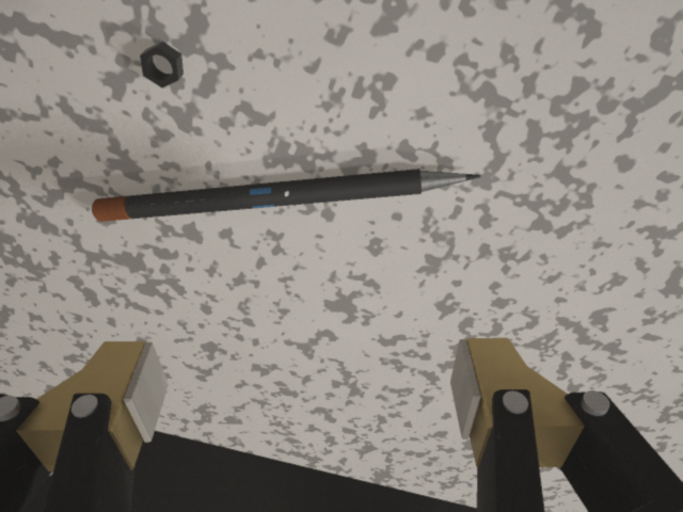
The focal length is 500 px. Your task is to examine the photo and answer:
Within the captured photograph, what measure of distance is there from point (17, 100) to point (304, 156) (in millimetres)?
86

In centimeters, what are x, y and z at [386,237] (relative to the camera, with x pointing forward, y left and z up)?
(17.2, -1.6, 0.6)

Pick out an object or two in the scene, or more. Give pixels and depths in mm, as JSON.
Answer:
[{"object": "pen", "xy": [274, 194], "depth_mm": 154}, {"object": "nut", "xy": [154, 72], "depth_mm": 135}]

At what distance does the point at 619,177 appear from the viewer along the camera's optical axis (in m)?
0.152

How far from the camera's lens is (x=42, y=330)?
0.705ft

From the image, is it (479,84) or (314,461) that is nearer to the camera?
(479,84)

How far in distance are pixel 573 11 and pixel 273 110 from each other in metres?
0.082

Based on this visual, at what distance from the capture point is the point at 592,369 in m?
0.213

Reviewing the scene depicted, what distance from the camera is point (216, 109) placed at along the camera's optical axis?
0.144 metres

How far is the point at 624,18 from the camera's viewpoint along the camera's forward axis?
0.123 meters

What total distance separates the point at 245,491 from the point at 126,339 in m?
0.148

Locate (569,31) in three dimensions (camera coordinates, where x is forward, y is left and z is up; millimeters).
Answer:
(126, -58, 57)

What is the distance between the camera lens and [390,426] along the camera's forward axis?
25.0 centimetres

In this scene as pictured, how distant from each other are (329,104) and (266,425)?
0.177 meters

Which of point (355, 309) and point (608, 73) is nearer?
point (608, 73)

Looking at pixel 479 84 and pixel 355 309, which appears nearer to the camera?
pixel 479 84

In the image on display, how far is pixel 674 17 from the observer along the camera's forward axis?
0.122 meters

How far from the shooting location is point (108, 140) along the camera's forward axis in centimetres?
15.3
